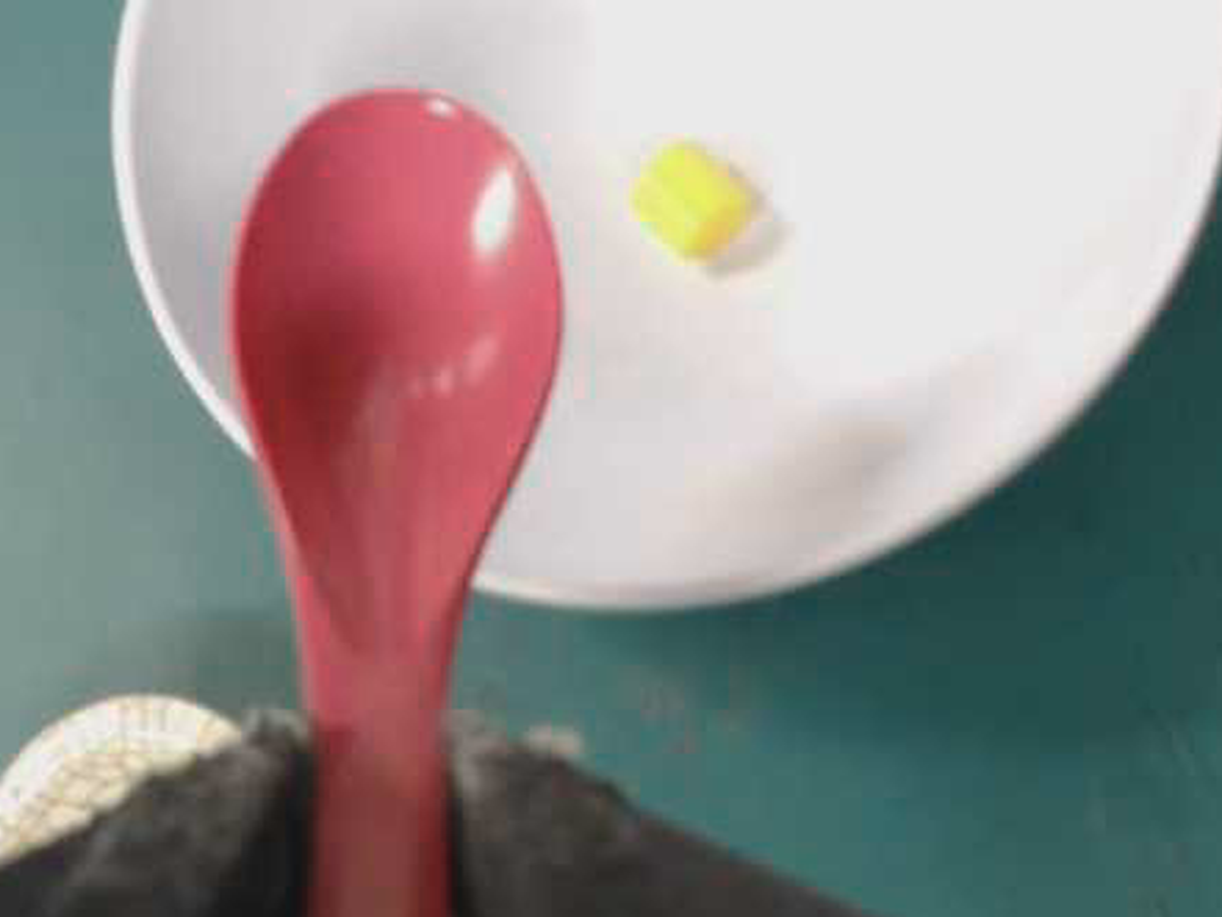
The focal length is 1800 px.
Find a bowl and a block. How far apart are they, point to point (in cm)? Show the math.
Bowl: at (971, 361), depth ≈ 25.8 cm
Block: at (688, 203), depth ≈ 27.7 cm
Offset across the image ≈ 4.7 cm
Depth offset = 27.7 − 25.8 = 1.9 cm
Total distance = √(offset across the image² + depth offset²) = √(4.7² + 1.9²) = 5.1 cm
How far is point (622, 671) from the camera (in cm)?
29.7
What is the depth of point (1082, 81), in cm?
25.5
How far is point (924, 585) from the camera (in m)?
0.287
